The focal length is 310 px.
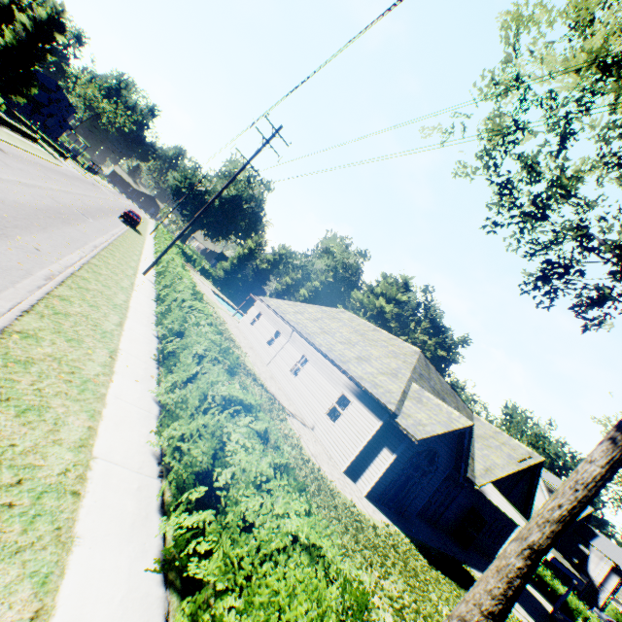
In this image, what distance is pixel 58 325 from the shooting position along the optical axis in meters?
6.72

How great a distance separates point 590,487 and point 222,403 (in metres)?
7.86

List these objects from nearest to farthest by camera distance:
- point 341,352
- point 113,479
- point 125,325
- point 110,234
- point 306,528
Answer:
point 306,528 → point 113,479 → point 125,325 → point 341,352 → point 110,234

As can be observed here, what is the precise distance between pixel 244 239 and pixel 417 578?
73.8m

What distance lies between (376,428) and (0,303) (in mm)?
13024

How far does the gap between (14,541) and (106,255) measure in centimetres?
1501

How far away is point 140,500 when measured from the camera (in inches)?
174

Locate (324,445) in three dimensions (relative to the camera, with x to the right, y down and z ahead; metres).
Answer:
(0.64, 6.54, 15.12)

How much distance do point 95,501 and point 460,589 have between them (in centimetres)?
1386

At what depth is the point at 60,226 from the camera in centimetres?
1391

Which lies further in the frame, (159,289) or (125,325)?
(159,289)

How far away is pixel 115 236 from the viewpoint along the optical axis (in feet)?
70.6

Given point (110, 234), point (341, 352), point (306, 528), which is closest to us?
point (306, 528)

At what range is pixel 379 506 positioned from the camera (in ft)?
43.6

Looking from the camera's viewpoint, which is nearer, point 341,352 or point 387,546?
point 387,546

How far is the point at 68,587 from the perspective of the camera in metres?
2.96

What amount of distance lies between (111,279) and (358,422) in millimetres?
12290

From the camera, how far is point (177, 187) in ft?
211

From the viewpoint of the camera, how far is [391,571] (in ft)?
28.1

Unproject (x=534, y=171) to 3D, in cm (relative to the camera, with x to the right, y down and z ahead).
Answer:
(718, -449, 1001)

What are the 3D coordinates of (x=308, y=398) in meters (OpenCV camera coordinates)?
(-0.14, 5.04, 17.81)

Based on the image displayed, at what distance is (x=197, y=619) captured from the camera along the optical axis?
3.23m

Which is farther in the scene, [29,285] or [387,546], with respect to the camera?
[387,546]
